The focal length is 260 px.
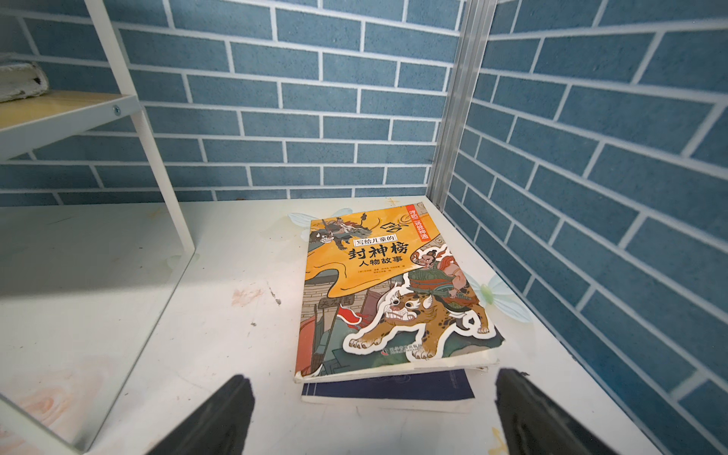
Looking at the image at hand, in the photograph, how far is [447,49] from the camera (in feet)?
1.410

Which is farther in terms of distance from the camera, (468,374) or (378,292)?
(378,292)

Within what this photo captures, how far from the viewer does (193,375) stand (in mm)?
207

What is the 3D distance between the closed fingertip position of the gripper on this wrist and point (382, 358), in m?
0.129

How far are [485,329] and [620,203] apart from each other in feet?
0.594

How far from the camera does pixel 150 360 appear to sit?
214 mm

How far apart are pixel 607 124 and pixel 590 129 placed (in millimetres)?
15

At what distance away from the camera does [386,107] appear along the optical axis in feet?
1.485

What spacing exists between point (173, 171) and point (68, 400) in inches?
13.03

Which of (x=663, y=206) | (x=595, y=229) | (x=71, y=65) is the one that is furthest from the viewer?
(x=71, y=65)

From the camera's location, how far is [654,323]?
0.231m

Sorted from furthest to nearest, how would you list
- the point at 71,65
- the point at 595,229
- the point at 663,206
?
the point at 71,65 → the point at 595,229 → the point at 663,206

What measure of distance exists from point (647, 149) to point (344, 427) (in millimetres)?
340

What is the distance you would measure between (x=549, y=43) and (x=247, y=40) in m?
0.396

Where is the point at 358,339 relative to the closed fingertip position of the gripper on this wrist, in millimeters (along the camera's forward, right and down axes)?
(133, -8, 36)

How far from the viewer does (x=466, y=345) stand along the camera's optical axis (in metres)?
0.221

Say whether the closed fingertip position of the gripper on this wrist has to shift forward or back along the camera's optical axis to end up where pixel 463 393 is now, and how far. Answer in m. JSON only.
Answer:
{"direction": "forward", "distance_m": 0.113}

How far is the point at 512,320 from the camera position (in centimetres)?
28.8

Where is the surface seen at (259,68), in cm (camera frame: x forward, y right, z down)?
(37.8, -16.0, -23.0)

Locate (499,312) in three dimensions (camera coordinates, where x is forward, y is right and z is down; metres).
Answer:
(0.296, 0.154, 0.084)

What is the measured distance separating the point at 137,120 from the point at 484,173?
0.464 m

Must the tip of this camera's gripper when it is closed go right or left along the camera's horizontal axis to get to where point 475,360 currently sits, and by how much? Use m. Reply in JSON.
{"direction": "right", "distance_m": 0.090}

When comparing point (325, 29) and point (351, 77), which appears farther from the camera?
point (351, 77)

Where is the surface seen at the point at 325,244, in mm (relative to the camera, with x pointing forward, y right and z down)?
(343, -55, 13)

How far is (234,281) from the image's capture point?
0.971 ft

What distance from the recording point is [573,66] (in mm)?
287

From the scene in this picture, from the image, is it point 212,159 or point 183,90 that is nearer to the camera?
point 183,90
